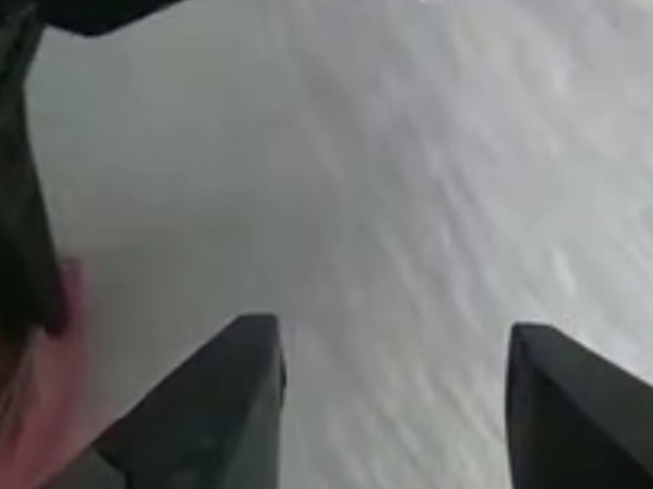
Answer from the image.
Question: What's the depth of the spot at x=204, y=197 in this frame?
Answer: 26.3 centimeters

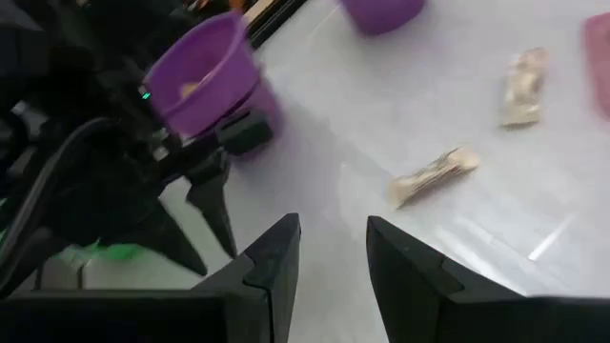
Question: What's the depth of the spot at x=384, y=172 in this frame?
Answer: 31.0 centimeters

